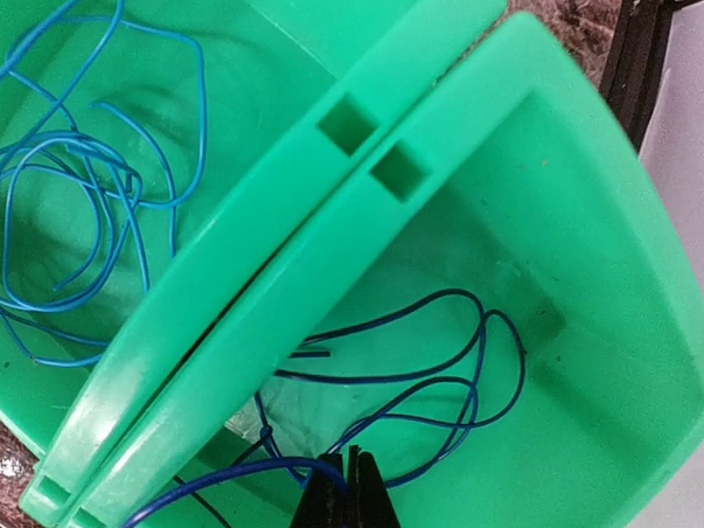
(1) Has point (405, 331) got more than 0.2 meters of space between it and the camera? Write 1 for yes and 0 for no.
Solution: 0
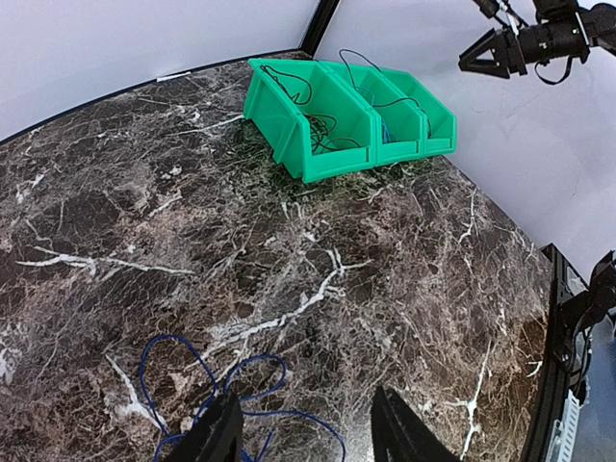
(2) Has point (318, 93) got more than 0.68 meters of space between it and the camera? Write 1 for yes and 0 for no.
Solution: 0
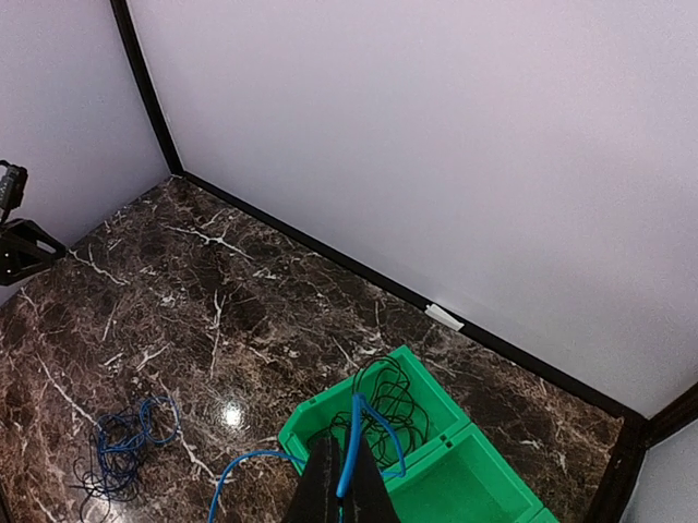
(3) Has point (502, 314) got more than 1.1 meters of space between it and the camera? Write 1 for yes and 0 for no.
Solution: 0
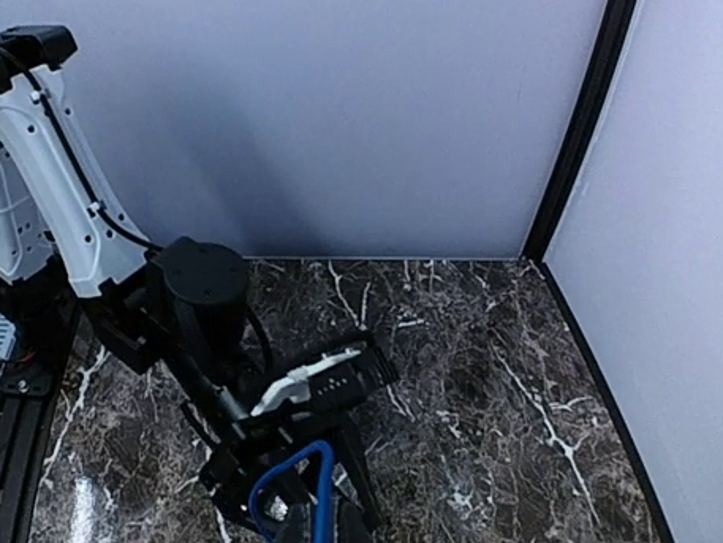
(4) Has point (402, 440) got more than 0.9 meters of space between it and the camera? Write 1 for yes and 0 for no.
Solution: 0
